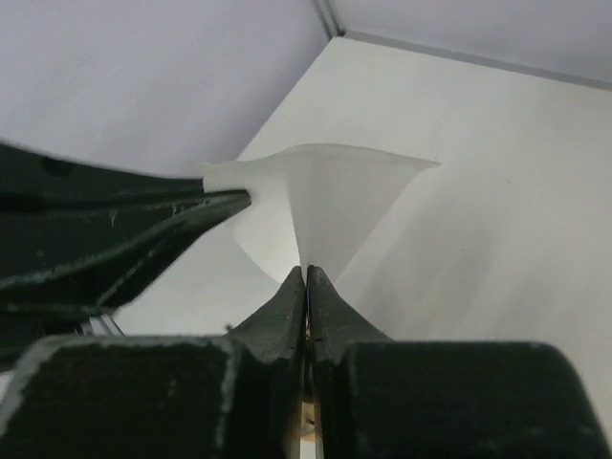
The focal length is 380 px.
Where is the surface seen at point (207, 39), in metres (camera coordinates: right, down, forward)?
(-0.171, -0.319, 0.615)

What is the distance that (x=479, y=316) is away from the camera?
1.449ft

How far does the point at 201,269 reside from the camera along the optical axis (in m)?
0.644

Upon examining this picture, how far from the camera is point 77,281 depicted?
14.0cm

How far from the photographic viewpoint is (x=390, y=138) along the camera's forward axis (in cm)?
60.1

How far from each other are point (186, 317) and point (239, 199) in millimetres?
498

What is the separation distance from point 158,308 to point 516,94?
668mm

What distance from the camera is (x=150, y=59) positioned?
570 millimetres

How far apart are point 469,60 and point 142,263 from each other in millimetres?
628

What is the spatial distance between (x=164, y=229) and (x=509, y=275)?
42.5 centimetres

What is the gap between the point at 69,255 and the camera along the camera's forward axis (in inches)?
4.44

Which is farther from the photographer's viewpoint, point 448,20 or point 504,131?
point 448,20

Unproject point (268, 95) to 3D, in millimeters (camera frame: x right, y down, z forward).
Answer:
(-85, -277, 756)

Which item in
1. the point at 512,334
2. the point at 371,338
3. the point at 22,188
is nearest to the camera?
the point at 371,338

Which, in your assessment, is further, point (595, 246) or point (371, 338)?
point (595, 246)

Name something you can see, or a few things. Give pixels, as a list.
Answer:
- white paper filter (334,191)

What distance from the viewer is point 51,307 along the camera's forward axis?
123mm

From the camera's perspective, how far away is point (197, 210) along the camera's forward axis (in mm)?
154
